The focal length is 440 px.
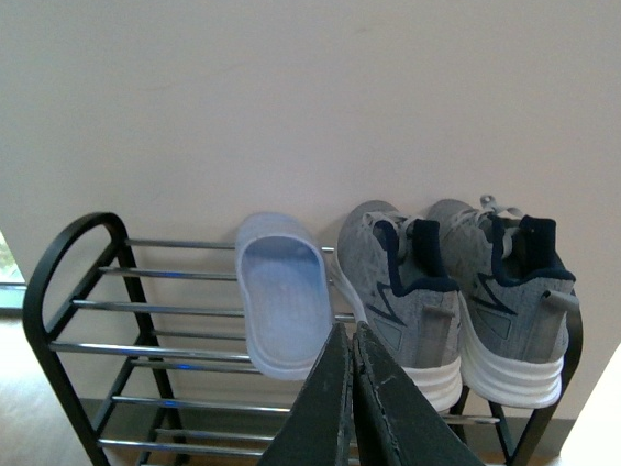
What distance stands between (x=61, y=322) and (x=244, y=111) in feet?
0.99

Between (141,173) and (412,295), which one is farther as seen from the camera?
(141,173)

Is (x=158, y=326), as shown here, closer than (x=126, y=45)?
No

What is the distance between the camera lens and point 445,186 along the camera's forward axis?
542 mm

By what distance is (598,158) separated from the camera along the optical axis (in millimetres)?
516

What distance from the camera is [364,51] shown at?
468mm

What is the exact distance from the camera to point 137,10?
1.507 ft

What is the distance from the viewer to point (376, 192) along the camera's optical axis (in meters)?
0.55

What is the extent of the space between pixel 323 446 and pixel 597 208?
611 millimetres

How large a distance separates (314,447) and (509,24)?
0.50 meters

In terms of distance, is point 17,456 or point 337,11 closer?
point 337,11

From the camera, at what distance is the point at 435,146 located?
0.52 metres

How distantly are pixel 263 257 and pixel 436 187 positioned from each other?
9.18 inches

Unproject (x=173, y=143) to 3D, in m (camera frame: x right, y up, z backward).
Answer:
(-0.166, 0.108, -0.532)

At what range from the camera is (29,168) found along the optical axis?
1.839 ft

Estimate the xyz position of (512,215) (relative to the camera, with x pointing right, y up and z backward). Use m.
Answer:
(0.191, 0.016, -0.410)

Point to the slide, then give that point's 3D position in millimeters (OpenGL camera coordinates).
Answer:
(284,303), at (-26, -72, -441)

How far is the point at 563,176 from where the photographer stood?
0.53m
